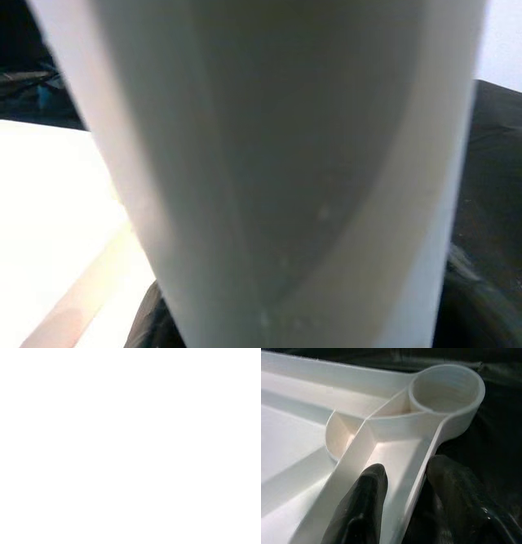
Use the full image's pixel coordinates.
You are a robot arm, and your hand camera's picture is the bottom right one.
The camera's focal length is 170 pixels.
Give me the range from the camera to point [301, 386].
I'd say 0.207 m.
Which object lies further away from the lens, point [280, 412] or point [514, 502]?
Point [280, 412] is further away.
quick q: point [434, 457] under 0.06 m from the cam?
nope
